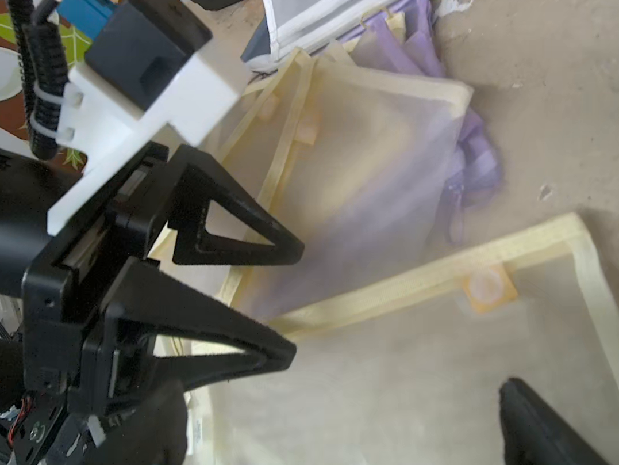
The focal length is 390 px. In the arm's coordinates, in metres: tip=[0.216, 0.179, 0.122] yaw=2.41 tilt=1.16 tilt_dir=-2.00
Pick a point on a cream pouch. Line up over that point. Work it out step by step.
Cream pouch: pixel (447, 404)
Going straight down, the gripper lands at: (484, 433)
Error right in the picture ≈ -0.015 m
Error up in the picture ≈ 0.011 m
Picture right, in the arm's axes = (cos(yaw), sin(yaw)) = (cos(2.41), sin(2.41)) = (-0.744, 0.668)
Picture up, in the arm's axes = (-sin(yaw), cos(yaw)) = (-0.668, -0.744)
Move = error right × picture right + error up × picture up = -0.015 × (-0.744, 0.668) + 0.011 × (-0.668, -0.744) = (0.004, -0.018) m
Target = tip + move = (0.216, 0.179) + (0.004, -0.018) = (0.220, 0.161) m
Length of the move = √(0.004² + (-0.018)²) = 0.018 m
Lined up before moving (within 0.02 m)? 0.018 < 0.02, so yes
